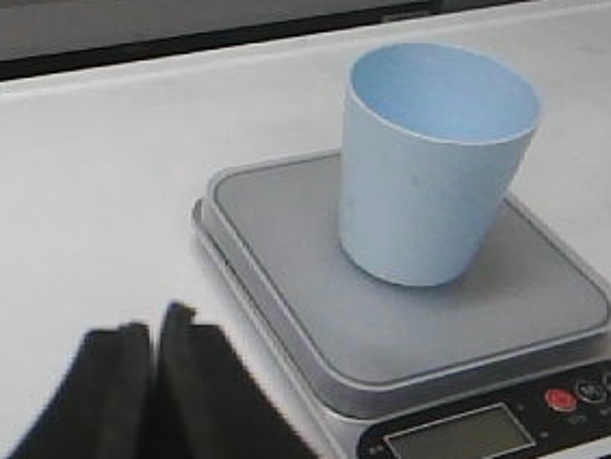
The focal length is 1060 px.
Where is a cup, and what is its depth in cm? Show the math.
Pixel: (440, 117)
Edges: (427, 284), (447, 47)
Span in the image = sqrt((447 - 427)^2 + (284 - 47)^2) = 238 px
True span ≈ 10.0 cm
Depth = focal length * true span / span in the image = 1060 * 10.0 / 238 = 44.5 cm
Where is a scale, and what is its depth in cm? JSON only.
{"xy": [488, 405], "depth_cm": 41.6}
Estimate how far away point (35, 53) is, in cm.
63.9
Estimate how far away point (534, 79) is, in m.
0.67
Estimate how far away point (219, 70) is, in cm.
66.1
